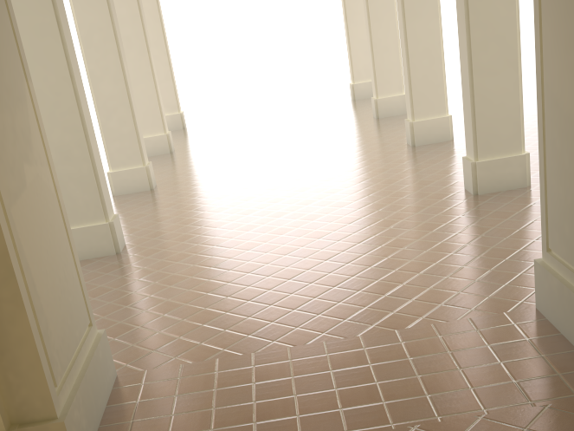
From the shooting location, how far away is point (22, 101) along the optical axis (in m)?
5.22

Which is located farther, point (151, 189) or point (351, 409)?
point (151, 189)

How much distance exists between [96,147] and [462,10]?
4789mm

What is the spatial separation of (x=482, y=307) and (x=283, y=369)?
5.99ft

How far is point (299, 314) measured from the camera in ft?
22.5

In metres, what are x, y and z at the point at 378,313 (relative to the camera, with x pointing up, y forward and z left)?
(-0.86, 6.59, -0.80)

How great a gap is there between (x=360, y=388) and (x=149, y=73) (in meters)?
12.7

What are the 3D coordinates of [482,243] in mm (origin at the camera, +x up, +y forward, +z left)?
(-296, 7979, -2046)

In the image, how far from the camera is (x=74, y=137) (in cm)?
941

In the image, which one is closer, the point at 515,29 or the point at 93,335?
the point at 93,335

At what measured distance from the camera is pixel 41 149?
17.8 feet

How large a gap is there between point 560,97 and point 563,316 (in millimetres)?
1580

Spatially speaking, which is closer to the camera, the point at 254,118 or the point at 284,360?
the point at 284,360

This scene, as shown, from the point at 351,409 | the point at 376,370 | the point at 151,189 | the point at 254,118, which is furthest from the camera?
the point at 254,118

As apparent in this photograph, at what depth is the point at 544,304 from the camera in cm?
598

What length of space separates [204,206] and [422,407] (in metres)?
7.11

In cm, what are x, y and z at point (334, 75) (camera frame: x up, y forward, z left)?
(508, 2872, -175)

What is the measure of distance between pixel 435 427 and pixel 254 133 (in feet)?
45.5

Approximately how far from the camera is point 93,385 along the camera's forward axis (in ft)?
17.7

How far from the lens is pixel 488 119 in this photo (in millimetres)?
9628

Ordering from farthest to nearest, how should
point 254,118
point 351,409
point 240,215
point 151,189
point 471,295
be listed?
point 254,118
point 151,189
point 240,215
point 471,295
point 351,409

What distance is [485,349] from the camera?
5.63 meters

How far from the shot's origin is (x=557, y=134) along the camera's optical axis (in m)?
5.42
